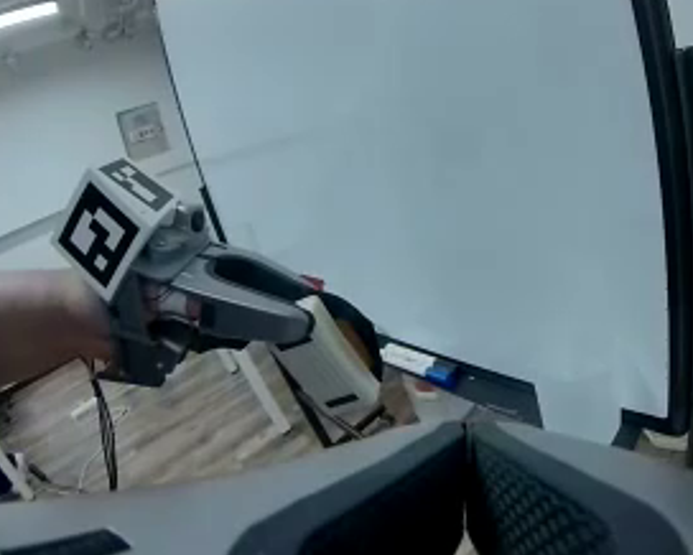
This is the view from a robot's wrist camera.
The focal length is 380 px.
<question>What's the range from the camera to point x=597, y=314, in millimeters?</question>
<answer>Approximately 285 mm.</answer>
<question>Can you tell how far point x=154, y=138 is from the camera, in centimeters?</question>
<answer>434.1 cm or so.</answer>
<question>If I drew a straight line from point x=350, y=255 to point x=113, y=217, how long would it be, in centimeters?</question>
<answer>Around 39.0 cm.</answer>
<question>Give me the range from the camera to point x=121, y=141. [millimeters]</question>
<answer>It's 4206 mm away.</answer>
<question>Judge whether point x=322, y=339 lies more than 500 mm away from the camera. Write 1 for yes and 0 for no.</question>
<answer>0</answer>
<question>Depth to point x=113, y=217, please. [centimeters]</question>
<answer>About 24.9 cm from the camera.</answer>
